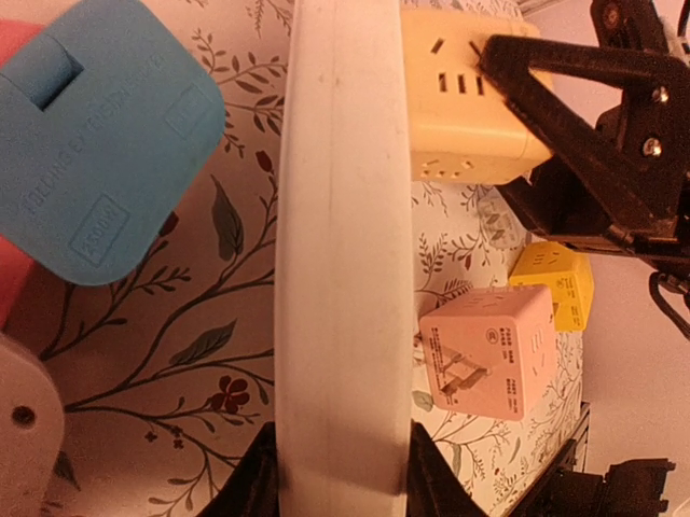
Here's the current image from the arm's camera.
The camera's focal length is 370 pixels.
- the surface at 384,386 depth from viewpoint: 72 millimeters
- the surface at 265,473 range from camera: 70 millimeters
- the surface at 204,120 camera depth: 88 millimeters
